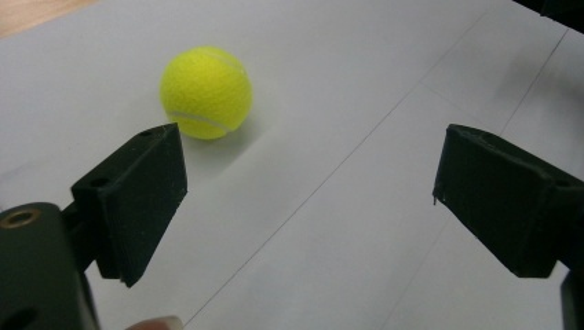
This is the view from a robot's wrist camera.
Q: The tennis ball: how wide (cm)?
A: 6 cm.
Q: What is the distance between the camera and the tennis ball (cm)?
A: 19 cm.
